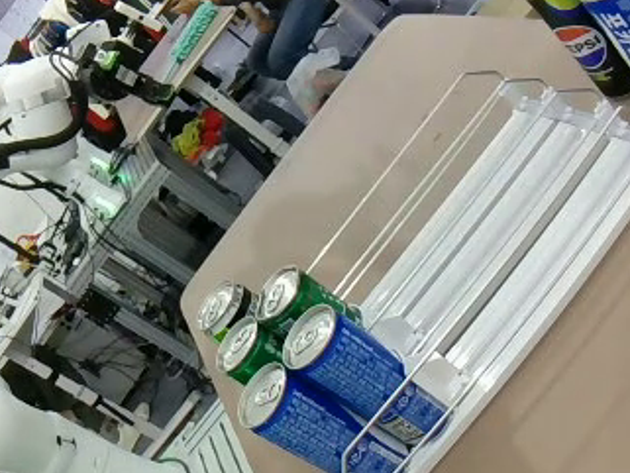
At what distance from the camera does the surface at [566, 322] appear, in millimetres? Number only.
507
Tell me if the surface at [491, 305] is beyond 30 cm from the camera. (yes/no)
yes
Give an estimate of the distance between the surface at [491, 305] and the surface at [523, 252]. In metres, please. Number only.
0.054
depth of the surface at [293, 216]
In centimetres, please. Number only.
98.3
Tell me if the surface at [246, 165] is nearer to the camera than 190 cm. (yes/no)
no
